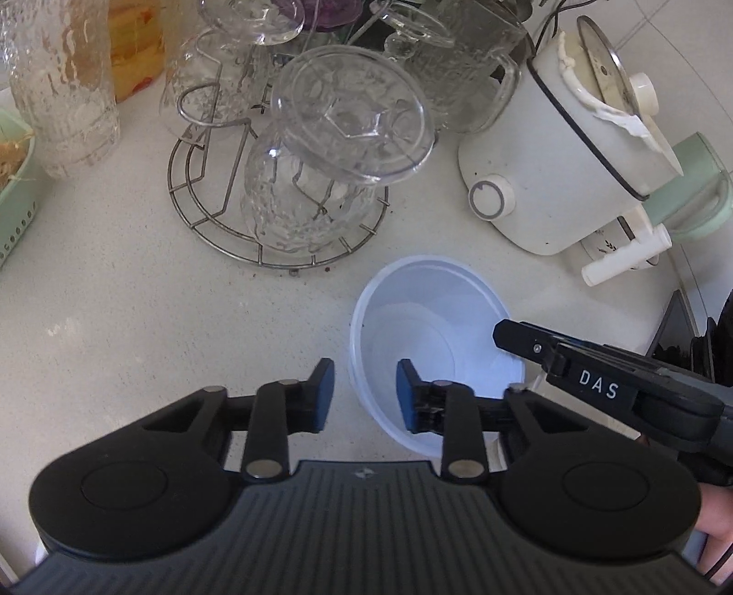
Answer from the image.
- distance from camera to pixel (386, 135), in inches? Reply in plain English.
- Along the camera's viewing axis, pixel (386, 135) is 4.4 inches out.
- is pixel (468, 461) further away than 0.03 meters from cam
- yes
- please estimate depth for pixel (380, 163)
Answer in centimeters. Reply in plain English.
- Measured from the camera, pixel (380, 163) is 11.4 centimeters away.
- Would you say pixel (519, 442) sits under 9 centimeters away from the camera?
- yes
